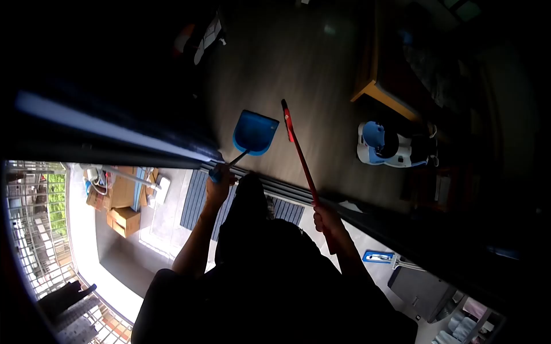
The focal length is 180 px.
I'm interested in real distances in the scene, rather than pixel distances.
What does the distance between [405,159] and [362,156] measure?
52.0 centimetres

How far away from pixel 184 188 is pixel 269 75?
49.89 inches

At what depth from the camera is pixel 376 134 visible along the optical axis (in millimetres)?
1132

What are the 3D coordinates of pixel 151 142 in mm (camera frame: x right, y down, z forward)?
(-449, -113, 509)

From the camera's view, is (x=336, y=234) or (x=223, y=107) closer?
(x=336, y=234)

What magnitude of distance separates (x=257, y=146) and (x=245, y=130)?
0.120 meters

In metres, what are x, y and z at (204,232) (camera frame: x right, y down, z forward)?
(-0.194, 0.155, 0.422)

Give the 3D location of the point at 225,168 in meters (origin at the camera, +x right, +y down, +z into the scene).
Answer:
(-0.149, -0.017, 0.500)

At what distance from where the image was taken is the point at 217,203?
46.6 centimetres

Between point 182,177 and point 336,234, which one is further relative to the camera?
point 182,177

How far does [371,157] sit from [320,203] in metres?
0.988

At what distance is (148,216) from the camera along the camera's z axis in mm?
1457

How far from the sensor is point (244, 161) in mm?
1350

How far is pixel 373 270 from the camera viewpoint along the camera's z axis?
1.531 metres

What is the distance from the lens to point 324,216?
0.486 meters

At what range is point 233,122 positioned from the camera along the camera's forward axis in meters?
1.396

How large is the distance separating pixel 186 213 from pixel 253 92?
1218 millimetres

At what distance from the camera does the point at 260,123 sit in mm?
1055

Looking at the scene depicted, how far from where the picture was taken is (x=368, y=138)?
1.135 m

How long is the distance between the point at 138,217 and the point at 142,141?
139.1 centimetres
